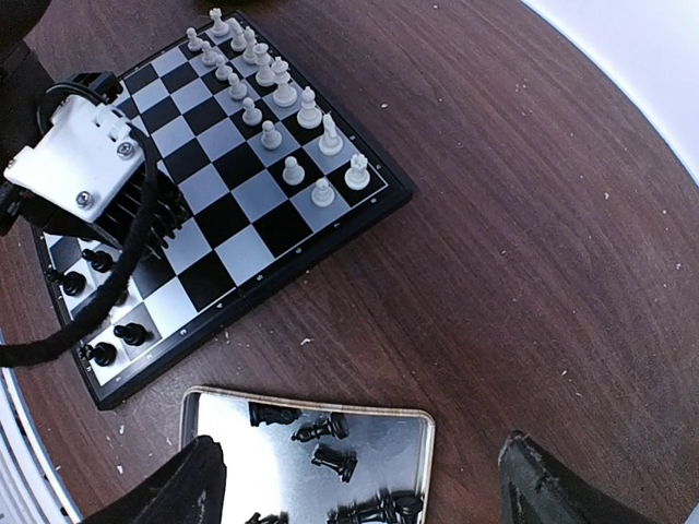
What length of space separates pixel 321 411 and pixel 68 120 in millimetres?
216

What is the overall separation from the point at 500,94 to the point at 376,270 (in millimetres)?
217

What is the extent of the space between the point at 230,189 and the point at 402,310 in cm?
15.0

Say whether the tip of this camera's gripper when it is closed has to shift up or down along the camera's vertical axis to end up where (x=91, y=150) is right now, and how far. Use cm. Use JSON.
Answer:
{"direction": "up", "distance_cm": 9.9}

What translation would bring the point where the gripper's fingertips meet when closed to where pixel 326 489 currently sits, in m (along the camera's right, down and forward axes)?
(-0.021, 0.100, 0.124)

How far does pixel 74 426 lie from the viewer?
21.4 cm

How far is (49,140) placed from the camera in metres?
0.118

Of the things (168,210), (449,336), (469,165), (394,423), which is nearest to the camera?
(168,210)

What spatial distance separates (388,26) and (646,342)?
0.398 metres

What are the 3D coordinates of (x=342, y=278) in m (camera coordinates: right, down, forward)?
(-0.009, 0.014, 0.259)

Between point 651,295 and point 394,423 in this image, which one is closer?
point 394,423

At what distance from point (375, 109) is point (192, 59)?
7.20 inches

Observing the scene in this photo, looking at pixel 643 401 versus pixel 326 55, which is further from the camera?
pixel 326 55

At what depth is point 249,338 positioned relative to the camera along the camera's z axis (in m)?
0.244

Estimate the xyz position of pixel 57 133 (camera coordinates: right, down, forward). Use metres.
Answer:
(-0.130, -0.055, 0.119)

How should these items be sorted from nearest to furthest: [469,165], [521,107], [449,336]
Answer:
[449,336] → [469,165] → [521,107]

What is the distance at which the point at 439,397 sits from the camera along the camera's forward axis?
0.238 m

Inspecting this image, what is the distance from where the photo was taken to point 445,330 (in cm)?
25.2

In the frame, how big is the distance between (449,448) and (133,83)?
0.413m

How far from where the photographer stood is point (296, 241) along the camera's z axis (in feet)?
0.815

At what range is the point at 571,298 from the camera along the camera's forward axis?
262mm

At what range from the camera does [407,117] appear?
301 millimetres

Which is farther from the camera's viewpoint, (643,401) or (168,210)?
(643,401)

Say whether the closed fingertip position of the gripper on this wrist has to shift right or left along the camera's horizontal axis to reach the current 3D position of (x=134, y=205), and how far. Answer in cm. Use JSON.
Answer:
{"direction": "left", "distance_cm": 8.7}

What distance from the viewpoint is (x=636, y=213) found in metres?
0.289

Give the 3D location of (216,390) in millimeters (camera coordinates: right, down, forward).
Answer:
(-90, 85, 221)

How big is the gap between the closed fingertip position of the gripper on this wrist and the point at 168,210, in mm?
112
